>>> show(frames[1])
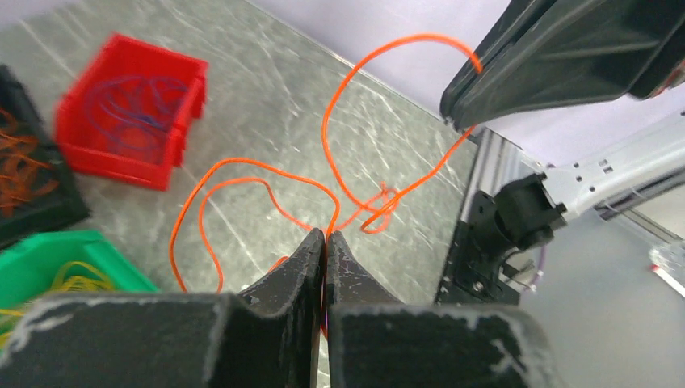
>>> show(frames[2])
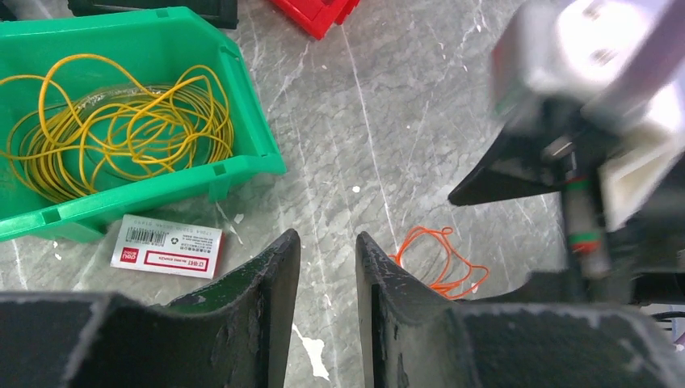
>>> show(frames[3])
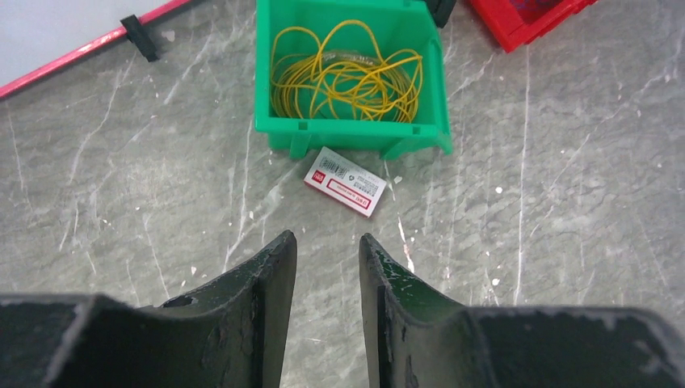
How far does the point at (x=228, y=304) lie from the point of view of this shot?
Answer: Around 72mm.
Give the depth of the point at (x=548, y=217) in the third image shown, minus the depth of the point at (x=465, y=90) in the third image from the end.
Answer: 243mm.
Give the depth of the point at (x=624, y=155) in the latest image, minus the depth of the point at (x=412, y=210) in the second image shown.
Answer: 55mm.
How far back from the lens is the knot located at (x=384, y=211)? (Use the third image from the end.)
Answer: Around 523mm.
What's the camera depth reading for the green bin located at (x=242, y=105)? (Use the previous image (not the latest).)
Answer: Around 269mm.
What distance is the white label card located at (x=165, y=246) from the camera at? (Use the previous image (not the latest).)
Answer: Around 252mm.
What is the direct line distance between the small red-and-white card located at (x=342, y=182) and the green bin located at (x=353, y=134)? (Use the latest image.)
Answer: Around 65mm.
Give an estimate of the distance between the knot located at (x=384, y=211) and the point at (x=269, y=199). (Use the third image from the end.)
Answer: Around 170mm.
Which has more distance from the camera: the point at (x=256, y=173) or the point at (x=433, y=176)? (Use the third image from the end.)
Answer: The point at (x=433, y=176).
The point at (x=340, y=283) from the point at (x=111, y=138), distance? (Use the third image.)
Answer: Around 241mm.
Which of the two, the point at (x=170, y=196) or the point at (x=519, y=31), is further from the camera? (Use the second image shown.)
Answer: The point at (x=170, y=196).
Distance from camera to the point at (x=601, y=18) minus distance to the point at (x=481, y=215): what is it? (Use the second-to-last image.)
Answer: Around -274mm.
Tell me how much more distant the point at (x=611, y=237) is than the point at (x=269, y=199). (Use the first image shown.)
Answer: Around 214mm.
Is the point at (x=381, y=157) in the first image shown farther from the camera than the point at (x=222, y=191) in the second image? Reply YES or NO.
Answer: YES.
